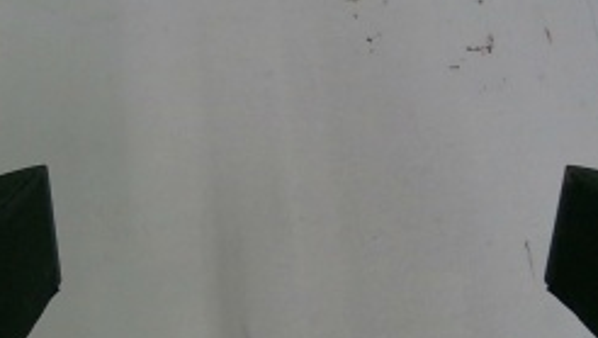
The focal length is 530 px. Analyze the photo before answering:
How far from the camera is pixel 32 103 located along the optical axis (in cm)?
21.6

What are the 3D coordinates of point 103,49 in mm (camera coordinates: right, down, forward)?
(-87, -53, 225)

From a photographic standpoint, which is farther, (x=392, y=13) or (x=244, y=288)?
(x=392, y=13)

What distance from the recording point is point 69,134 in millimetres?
215

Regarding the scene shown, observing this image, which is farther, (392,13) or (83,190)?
(392,13)

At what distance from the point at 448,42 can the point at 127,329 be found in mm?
190

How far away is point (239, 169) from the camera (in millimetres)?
224

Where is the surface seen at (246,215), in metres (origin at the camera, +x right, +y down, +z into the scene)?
(-0.022, 0.019, 0.220)

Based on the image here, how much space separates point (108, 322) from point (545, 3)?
0.812 ft

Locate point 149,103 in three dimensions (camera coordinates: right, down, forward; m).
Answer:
(-0.065, -0.029, 0.224)

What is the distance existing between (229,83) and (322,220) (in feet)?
0.235

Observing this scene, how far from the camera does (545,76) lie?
25.5 cm

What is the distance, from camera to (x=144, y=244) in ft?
0.693

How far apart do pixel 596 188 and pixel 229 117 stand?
6.34 inches

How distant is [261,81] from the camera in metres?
0.233

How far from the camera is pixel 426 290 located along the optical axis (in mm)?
226

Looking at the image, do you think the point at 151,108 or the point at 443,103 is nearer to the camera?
the point at 151,108

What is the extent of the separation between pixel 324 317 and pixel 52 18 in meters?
0.175

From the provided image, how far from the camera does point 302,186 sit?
0.227 metres

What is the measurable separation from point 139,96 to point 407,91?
11.9 centimetres

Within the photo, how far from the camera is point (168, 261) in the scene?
0.212m
